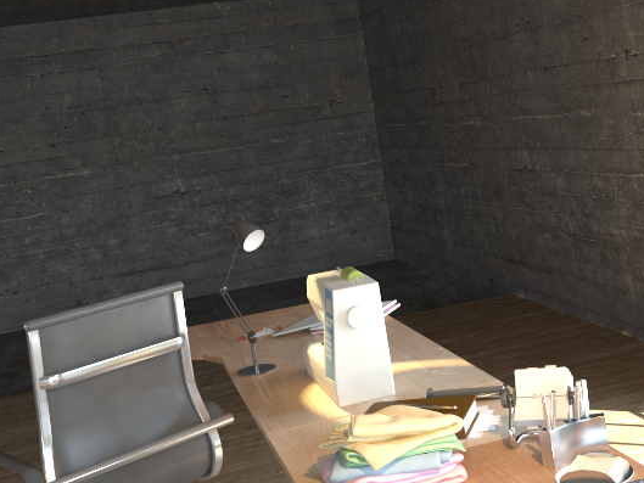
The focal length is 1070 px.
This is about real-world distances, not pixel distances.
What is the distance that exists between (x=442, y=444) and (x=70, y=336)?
1.19 m

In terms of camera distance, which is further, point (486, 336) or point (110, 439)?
point (486, 336)

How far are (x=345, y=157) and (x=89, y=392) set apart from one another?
738 cm

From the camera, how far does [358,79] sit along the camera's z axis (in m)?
10.0

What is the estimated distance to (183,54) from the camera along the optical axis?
9.67m

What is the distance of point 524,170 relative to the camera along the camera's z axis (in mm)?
6683

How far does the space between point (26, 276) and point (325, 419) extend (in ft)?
24.8

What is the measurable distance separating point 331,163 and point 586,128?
4.53m

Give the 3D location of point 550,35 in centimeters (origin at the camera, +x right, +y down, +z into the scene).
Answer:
(129, -115, 591)

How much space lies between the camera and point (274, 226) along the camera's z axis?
997 centimetres

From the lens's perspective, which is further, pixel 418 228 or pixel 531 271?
pixel 418 228

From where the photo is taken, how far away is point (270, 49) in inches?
386

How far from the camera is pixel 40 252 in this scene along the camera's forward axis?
958 cm

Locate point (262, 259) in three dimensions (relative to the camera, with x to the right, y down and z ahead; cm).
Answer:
(-54, 15, 998)

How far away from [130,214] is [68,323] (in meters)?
7.03

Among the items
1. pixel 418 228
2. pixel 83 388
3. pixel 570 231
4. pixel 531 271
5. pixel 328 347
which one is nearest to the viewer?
pixel 328 347

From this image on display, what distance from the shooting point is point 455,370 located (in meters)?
2.68

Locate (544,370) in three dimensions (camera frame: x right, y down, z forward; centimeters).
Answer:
(42, 24, 205)

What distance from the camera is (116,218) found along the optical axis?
31.8ft

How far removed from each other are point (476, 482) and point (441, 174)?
654cm

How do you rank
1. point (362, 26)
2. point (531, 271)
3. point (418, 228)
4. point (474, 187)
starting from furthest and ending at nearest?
point (362, 26) → point (418, 228) → point (474, 187) → point (531, 271)

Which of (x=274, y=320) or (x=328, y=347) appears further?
(x=274, y=320)

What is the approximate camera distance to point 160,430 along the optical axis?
2.91 metres
